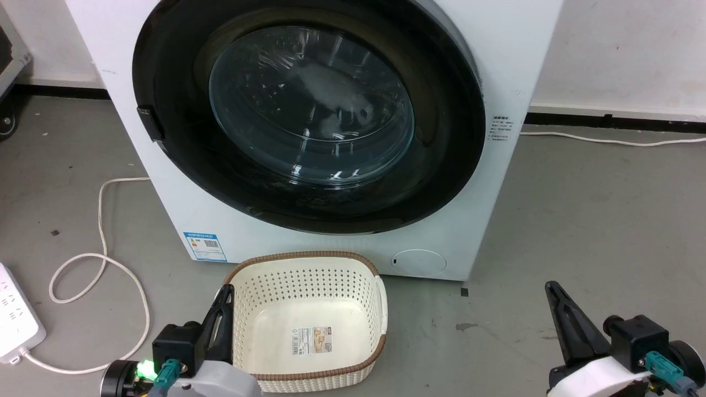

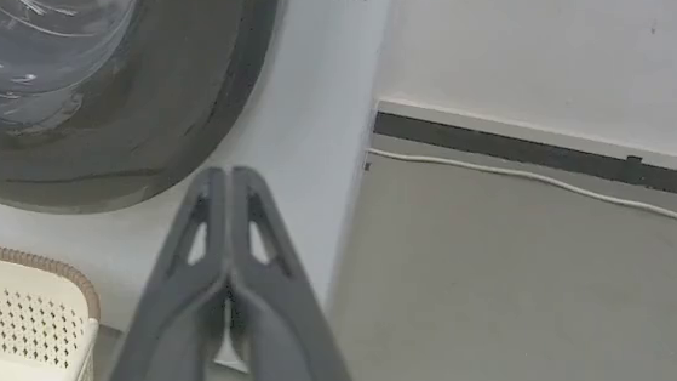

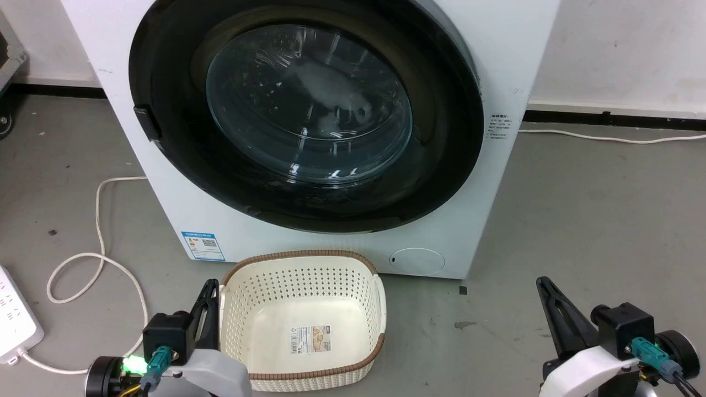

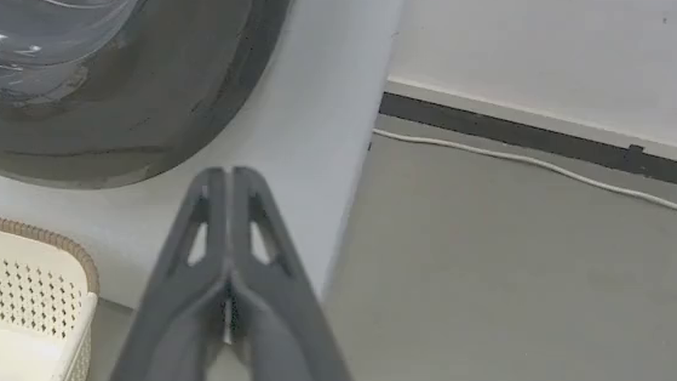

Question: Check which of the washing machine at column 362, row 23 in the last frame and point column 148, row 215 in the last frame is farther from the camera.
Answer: That's point column 148, row 215 in the last frame.

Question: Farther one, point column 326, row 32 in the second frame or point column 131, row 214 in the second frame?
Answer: point column 131, row 214 in the second frame

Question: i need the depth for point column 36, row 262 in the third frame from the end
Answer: Estimated at 542 mm.

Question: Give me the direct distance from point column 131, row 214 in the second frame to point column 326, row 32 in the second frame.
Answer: Around 260 mm.

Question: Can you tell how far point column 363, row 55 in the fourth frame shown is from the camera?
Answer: Somewhere near 389 mm.

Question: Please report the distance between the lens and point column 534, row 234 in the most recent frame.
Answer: It's roughly 906 mm from the lens.

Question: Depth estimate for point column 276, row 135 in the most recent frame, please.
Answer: About 444 mm.

